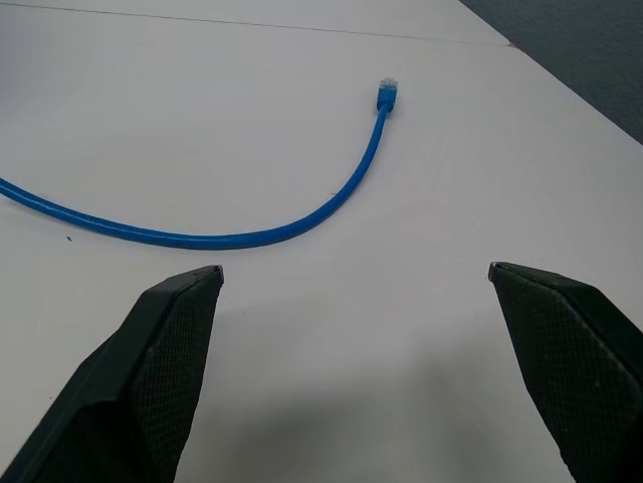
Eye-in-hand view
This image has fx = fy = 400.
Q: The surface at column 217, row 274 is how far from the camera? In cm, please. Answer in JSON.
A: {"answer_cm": 9.6}
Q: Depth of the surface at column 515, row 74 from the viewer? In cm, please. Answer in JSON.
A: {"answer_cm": 35.7}
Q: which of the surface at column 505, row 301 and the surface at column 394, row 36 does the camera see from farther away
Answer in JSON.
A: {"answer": "surface at column 394, row 36"}
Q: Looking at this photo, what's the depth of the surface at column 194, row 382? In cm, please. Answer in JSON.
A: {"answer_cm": 8.0}
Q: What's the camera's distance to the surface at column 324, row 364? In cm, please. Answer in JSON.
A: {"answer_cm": 12.8}
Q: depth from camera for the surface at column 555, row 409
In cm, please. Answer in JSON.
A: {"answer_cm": 7.4}
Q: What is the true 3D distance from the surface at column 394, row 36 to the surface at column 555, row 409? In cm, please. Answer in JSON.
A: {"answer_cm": 35.7}
